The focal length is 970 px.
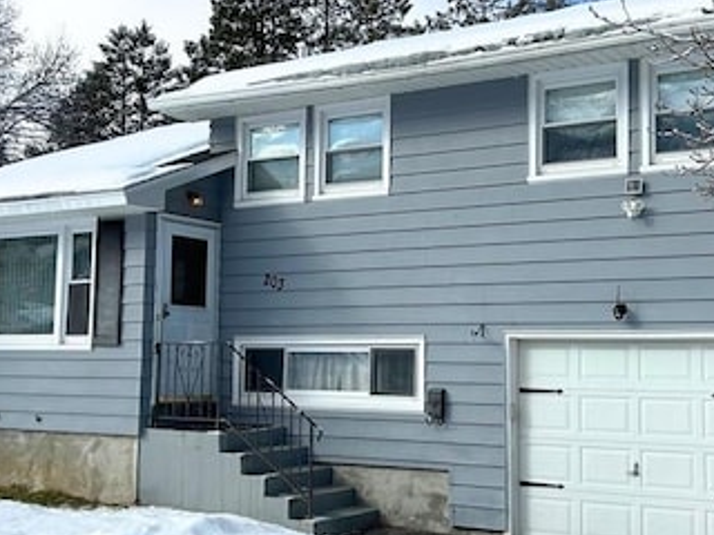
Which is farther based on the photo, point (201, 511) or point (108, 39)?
point (108, 39)

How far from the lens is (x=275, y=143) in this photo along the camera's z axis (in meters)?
10.7

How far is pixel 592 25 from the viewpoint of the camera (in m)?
8.52

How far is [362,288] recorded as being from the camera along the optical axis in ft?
32.5

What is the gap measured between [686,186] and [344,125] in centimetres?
369

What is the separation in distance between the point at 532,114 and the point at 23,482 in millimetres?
6722

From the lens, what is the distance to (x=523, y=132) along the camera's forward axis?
360 inches

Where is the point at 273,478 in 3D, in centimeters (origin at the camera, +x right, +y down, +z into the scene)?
(-78, 198, 918)

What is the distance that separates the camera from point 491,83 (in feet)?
30.7

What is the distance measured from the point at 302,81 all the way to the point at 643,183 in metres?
3.67

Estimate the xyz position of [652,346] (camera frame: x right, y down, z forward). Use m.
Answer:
(2.58, 0.69, 8.45)

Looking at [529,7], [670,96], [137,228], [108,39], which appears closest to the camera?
[670,96]

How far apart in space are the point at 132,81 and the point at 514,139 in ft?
80.5

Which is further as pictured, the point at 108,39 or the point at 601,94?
the point at 108,39

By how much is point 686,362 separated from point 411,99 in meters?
3.72

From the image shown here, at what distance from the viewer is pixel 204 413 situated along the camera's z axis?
1035cm

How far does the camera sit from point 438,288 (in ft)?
31.1

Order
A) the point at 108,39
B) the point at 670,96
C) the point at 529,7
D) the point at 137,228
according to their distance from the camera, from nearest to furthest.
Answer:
the point at 670,96 < the point at 137,228 < the point at 529,7 < the point at 108,39

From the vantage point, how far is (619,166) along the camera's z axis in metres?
8.59

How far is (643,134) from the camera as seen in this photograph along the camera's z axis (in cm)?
848

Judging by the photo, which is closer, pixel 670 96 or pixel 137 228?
pixel 670 96

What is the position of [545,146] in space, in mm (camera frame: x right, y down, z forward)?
(1769, -1142, 9062)

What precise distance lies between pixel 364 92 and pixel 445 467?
12.6ft
